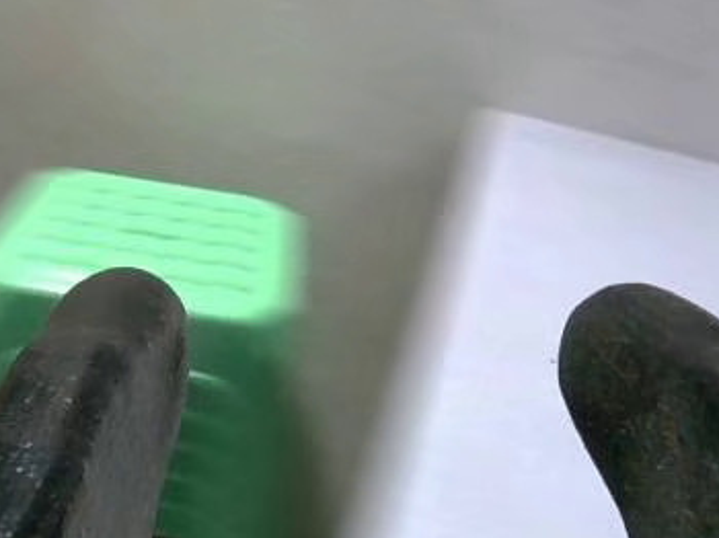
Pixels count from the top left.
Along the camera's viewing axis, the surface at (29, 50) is 90.9 cm out.
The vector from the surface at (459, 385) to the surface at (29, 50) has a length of 76.5 cm.
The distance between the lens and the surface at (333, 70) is 87.7 cm.
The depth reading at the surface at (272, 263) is 74.1 cm.
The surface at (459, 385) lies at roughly 33.1 cm from the camera.
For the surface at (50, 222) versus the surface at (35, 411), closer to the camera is the surface at (35, 411).
